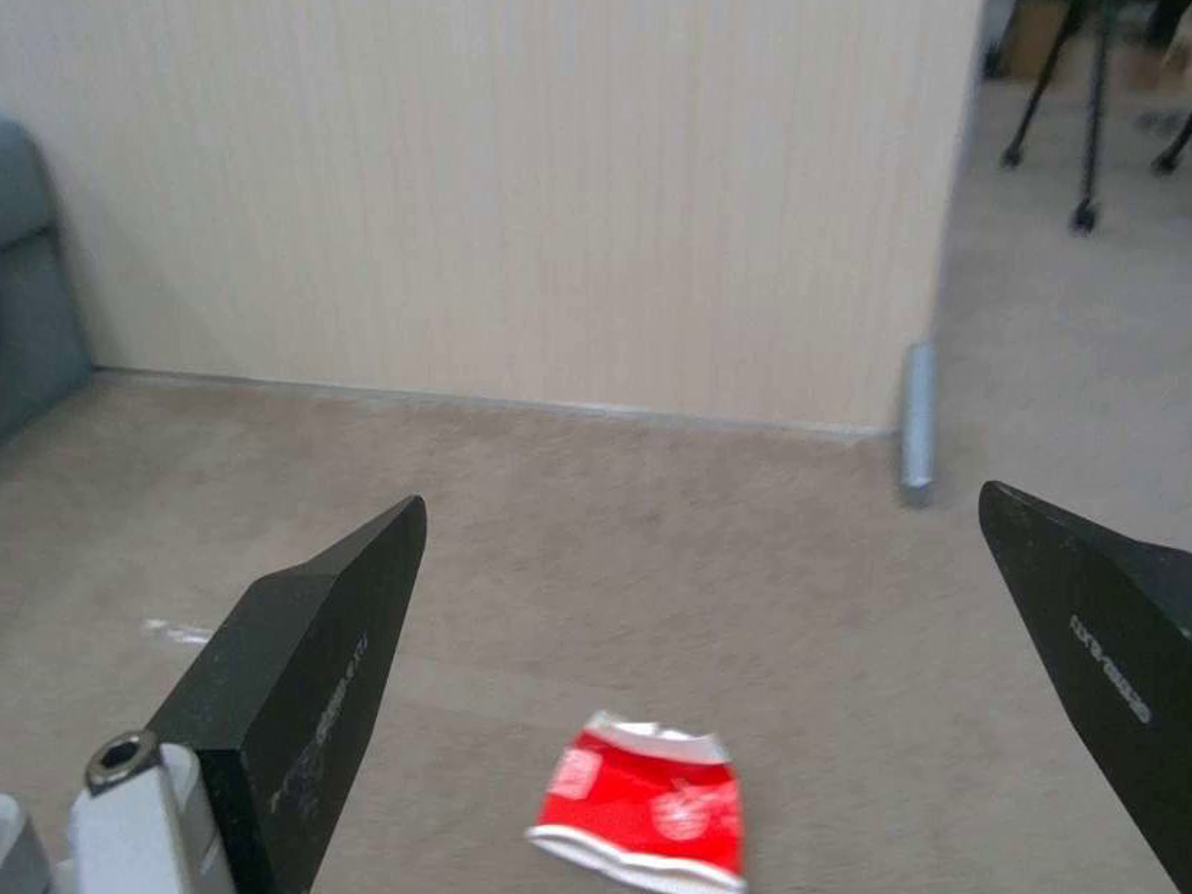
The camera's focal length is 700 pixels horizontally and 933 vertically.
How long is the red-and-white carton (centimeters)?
15.9

